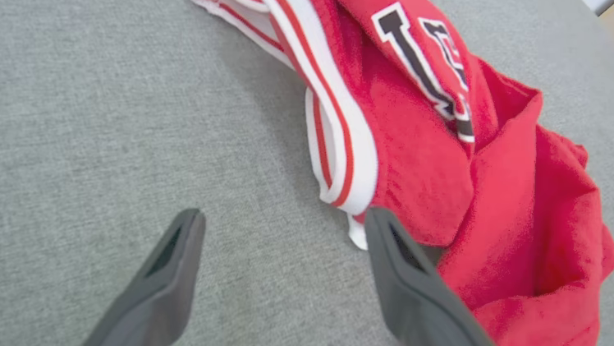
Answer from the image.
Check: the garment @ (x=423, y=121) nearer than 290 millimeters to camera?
yes
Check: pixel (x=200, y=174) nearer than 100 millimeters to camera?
no
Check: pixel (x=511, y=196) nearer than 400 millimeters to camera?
yes
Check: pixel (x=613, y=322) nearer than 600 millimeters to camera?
yes
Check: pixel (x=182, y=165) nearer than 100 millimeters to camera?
no
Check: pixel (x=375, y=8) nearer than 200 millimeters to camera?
yes
